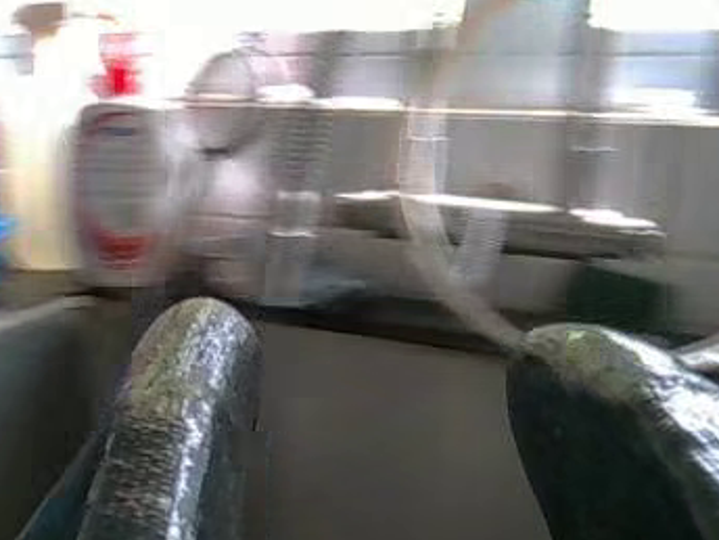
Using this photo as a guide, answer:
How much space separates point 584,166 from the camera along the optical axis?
1.698 ft

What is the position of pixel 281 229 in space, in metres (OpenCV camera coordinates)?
(-0.054, -0.027, 0.557)

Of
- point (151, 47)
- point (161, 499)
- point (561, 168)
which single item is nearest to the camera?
point (161, 499)

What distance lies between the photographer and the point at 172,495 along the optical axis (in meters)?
0.060

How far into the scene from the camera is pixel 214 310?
0.309 ft

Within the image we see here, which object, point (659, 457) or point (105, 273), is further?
point (105, 273)

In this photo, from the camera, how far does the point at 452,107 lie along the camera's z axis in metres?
0.537

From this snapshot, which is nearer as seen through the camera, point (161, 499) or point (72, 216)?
point (161, 499)

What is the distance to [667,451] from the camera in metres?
0.069

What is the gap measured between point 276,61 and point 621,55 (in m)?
0.256

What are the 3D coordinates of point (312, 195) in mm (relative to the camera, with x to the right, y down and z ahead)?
(-32, -48, 545)

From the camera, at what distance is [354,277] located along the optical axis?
554 millimetres

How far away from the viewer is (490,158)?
20.96 inches

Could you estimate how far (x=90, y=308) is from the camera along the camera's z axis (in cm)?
57.5

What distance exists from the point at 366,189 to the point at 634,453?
478mm

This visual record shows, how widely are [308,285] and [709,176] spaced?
0.819 ft

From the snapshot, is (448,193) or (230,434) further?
(448,193)

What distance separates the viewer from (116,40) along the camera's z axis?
0.615 meters

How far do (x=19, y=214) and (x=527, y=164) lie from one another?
362 mm

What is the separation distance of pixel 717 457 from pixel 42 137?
58.8 cm

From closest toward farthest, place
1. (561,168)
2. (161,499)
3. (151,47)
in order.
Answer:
1. (161,499)
2. (561,168)
3. (151,47)

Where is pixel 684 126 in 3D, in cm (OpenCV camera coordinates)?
(18.4, -8.1, 50.5)

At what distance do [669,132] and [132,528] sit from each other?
50.0cm
